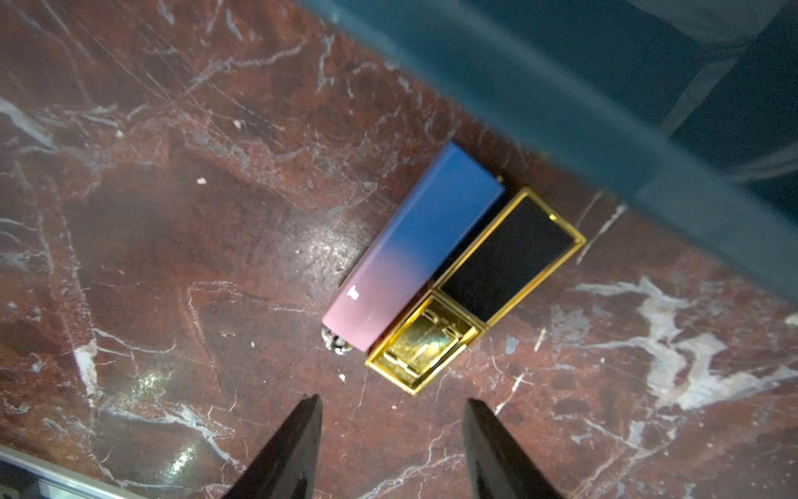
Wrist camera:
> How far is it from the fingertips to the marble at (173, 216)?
~0.107 m
